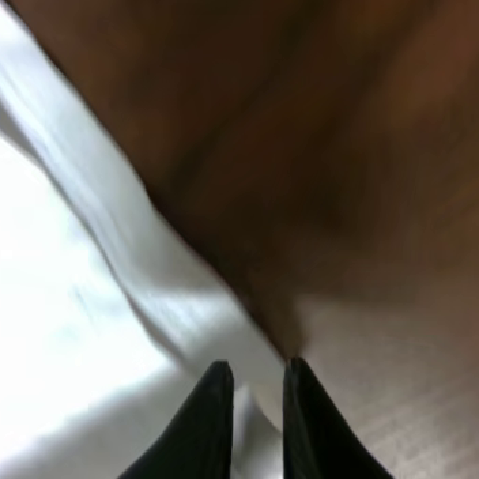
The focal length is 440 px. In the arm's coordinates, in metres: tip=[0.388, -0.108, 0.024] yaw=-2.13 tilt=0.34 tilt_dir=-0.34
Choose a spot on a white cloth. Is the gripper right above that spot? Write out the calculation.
White cloth: at (4, 376)
Where the gripper would land: (267, 339)
Offset right in the picture ≈ -0.086 m
Offset up in the picture ≈ -0.016 m
Picture right, in the arm's axes = (cos(yaw), sin(yaw)) = (cos(-2.13), sin(-2.13)) = (-0.531, -0.848)
Picture up, in the arm's axes = (-sin(yaw), cos(yaw)) = (0.848, -0.531)
Move = offset right × picture right + offset up × picture up = -0.086 × (-0.531, -0.848) + (-0.016) × (0.848, -0.531) = (0.032, 0.081) m
New position = tip + move = (0.388, -0.108) + (0.032, 0.081) = (0.420, -0.027) m
Length of the move = √(0.032² + 0.081²) = 0.087 m
Lined up (within 0.02 m)? 0.087 ≥ 0.02, so no
